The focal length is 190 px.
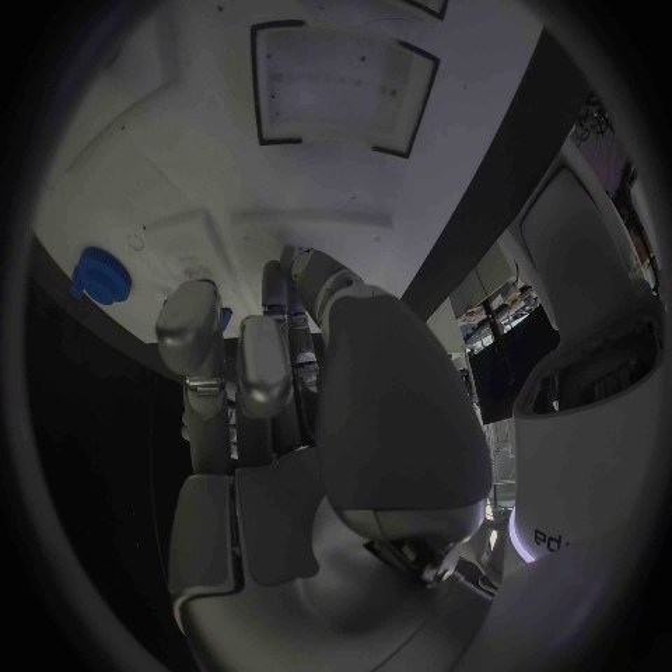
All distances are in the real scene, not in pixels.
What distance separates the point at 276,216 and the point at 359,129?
6.5 centimetres

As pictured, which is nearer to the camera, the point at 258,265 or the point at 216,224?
the point at 216,224

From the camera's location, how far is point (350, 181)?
0.096 meters

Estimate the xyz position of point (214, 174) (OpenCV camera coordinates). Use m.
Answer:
(-0.064, -0.070, 0.077)

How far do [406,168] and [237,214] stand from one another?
0.347 ft

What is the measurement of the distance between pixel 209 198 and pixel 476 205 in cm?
19.0

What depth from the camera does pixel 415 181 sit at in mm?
97

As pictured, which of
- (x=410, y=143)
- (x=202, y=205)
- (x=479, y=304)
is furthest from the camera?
(x=479, y=304)

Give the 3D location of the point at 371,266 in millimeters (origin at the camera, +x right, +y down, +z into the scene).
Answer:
(35, -47, 156)

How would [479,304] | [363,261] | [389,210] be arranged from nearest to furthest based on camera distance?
[389,210] < [363,261] < [479,304]

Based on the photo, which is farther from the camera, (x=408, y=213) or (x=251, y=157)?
(x=408, y=213)

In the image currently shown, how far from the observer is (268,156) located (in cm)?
7.8

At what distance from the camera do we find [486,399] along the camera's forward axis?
0.818 m

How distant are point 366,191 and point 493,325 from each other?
1070mm

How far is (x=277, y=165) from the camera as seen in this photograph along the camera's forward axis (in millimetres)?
84

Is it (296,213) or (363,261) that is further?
(363,261)

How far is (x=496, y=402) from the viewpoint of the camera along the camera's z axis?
2.494ft

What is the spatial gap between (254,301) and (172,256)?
82 millimetres

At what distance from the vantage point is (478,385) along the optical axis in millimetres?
879

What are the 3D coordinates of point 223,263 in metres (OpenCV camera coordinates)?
(-0.083, -0.044, 0.127)

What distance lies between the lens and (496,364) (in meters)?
0.780

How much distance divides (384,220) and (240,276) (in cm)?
11.7

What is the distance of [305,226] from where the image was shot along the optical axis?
11.2cm
